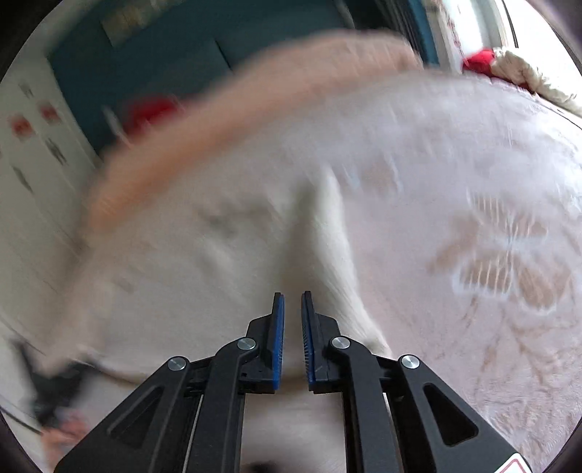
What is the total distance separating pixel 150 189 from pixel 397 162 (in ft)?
2.45

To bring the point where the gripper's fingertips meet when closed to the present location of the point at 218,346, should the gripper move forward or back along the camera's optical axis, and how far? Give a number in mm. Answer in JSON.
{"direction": "forward", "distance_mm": 46}

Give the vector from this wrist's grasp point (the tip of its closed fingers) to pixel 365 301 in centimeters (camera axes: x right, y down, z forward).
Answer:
(5.3, 0.6, 2.9)

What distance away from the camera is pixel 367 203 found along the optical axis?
0.23m

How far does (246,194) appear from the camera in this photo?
0.34 meters

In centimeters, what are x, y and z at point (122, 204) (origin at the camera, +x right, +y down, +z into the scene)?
(-62.5, -15.0, 64.5)

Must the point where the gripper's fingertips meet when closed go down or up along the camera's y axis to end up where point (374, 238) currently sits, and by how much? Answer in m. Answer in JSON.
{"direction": "up", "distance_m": 0.042}

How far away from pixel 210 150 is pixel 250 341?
71.5 cm

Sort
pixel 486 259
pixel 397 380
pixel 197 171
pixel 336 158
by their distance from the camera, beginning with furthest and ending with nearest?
pixel 197 171
pixel 336 158
pixel 486 259
pixel 397 380

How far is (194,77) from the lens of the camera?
3.531 ft

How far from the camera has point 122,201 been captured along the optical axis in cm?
64.2

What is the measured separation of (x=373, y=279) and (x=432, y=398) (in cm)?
12.2

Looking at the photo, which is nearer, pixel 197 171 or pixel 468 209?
pixel 468 209

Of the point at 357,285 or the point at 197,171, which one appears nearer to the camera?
the point at 357,285

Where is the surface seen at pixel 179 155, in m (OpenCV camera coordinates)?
(-0.373, -0.298, 0.639)

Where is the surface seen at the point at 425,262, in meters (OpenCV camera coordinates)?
(0.106, 0.014, 0.158)

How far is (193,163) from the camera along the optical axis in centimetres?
62.7

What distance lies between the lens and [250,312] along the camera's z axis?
19.0 centimetres

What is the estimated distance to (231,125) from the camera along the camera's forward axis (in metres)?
0.66

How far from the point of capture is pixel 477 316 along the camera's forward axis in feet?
0.37

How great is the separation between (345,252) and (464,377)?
0.467 ft

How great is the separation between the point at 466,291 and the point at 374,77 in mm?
982

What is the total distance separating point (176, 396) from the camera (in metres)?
0.05

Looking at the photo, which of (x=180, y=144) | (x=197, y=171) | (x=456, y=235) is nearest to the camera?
(x=456, y=235)

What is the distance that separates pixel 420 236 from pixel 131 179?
0.85m

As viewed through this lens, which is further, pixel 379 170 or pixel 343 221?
pixel 379 170

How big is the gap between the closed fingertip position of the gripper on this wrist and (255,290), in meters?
0.08
